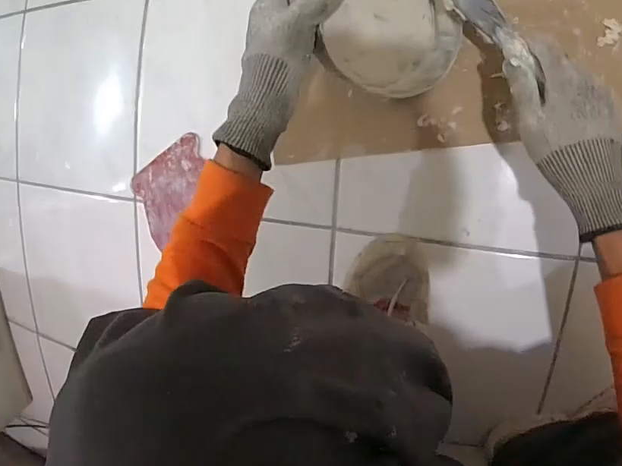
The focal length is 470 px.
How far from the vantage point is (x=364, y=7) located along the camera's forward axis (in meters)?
0.431

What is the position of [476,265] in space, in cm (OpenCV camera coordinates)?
(19.4, 4.0, 52.7)

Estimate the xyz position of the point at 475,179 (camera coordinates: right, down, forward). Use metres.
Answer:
(0.187, -0.061, 0.510)

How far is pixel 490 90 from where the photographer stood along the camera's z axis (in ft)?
1.551

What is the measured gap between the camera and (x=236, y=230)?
381 millimetres

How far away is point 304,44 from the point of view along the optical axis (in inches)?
13.64

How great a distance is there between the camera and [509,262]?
20.32 inches

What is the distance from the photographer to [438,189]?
0.524 meters

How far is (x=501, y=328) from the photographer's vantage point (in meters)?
0.535

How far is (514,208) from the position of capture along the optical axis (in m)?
0.505

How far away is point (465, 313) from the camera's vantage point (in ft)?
1.786

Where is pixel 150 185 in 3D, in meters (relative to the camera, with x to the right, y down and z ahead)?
(-0.228, -0.063, 0.630)
